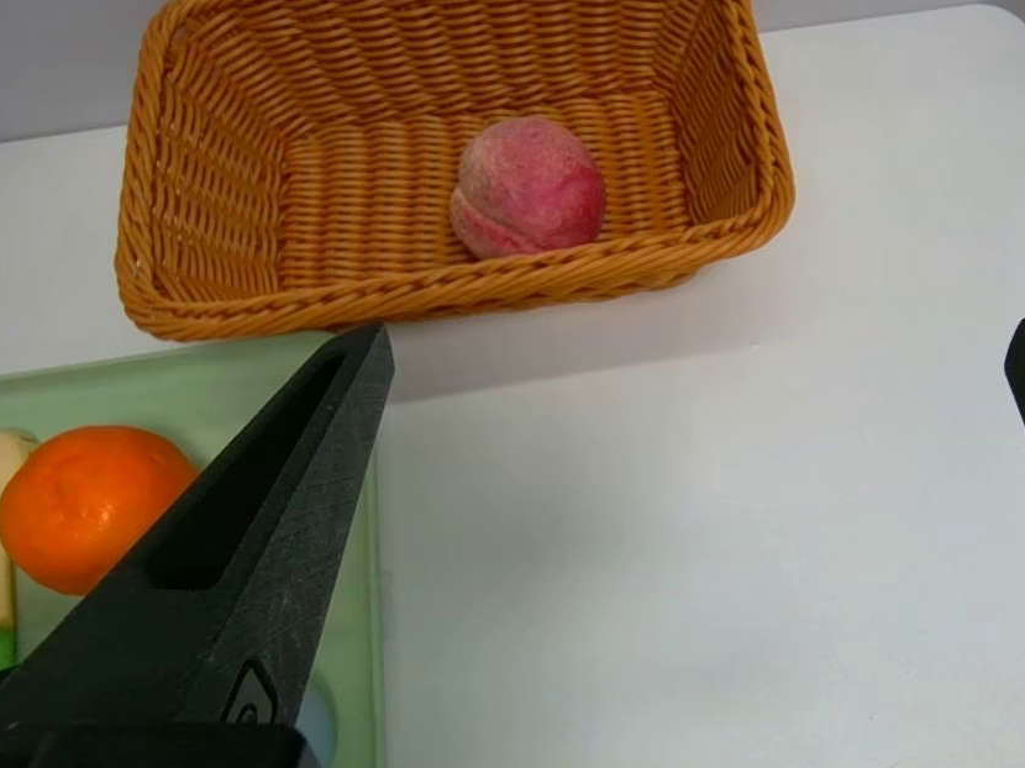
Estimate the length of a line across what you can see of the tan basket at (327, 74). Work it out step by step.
Physical size ≈ 29.5 cm
Opposite edges: (124, 177), (770, 93)
Apparent size = √((770 - 124)² + (177 - 93)²) = 651 px
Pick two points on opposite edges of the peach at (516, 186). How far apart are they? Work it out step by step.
Physical size ≈ 7.0 cm
Opposite edges: (452, 194), (600, 176)
Apparent size = √((600 - 452)² + (194 - 176)²) = 149 px
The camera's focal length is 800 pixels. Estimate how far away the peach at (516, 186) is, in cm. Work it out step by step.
Distance = focal length · physical size / apparent size = 800 · 7.0 / 149 = 37.6 cm
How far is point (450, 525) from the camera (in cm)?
38.6
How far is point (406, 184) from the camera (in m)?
0.445
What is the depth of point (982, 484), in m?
0.383
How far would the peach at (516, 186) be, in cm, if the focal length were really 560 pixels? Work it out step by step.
Distance = focal length · physical size / apparent size = 560 · 7.0 / 149 = 26.3 cm
